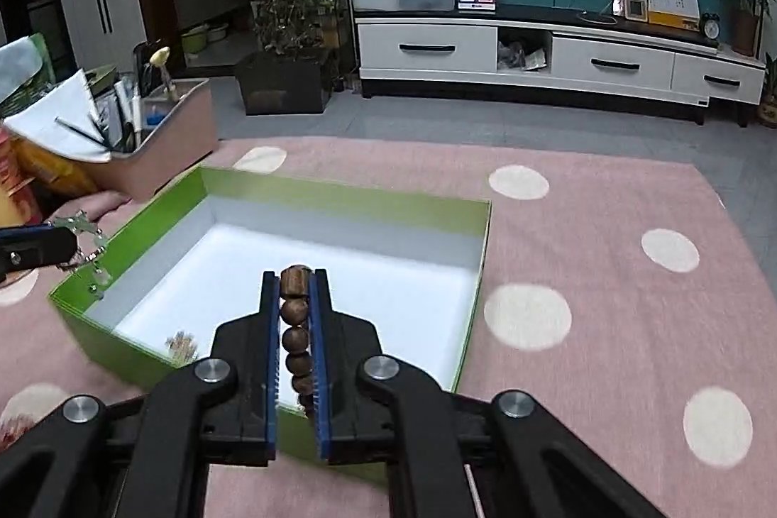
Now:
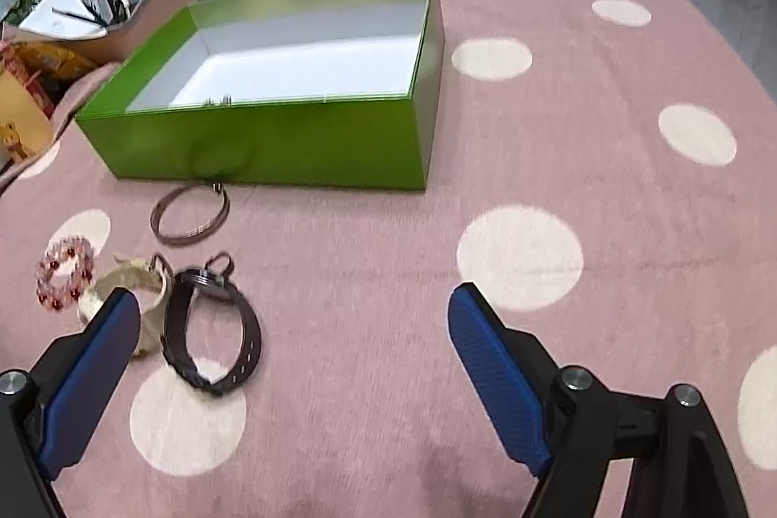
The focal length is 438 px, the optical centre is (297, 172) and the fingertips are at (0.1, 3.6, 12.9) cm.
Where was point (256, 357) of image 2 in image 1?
out of view
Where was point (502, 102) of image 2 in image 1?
[529, 383]
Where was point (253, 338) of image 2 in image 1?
out of view
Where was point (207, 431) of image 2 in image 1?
out of view
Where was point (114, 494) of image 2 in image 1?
out of view
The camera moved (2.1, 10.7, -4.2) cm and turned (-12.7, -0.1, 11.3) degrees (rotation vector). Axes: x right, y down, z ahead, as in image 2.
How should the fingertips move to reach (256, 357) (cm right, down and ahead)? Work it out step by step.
Match in image 1: out of view, so can't triangulate
Depth: about 20.8 cm
Right of the camera: about -2.1 cm
Down from the camera: about 9.4 cm
Offset = (right, down, depth) - fingertips = (-2.1, 9.4, 20.8) - (0.1, 3.6, 12.9) = (-2.2, 5.8, 7.9) cm
Between the fingers? no
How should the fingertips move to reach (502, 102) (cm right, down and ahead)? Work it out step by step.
Match in image 1: (529, 383)
Lens distortion: too large to triangulate
Depth: about 30.4 cm
Right of the camera: about 15.6 cm
Down from the camera: about -5.3 cm
Offset = (right, down, depth) - fingertips = (15.6, -5.3, 30.4) - (0.1, 3.6, 12.9) = (15.5, -8.9, 17.5) cm
Between the fingers? no
